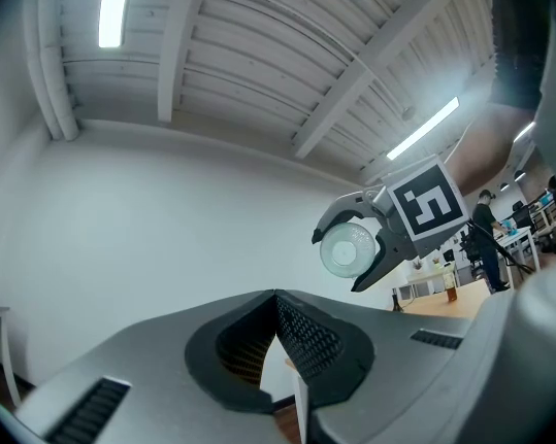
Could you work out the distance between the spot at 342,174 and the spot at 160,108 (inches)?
102.9 inches
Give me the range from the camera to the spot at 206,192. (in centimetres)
132.7 centimetres
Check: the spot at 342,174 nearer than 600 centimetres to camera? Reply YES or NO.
YES
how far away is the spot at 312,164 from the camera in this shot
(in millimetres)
2059 millimetres
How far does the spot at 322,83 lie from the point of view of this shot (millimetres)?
1259 millimetres
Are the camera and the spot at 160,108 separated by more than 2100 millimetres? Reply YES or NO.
NO
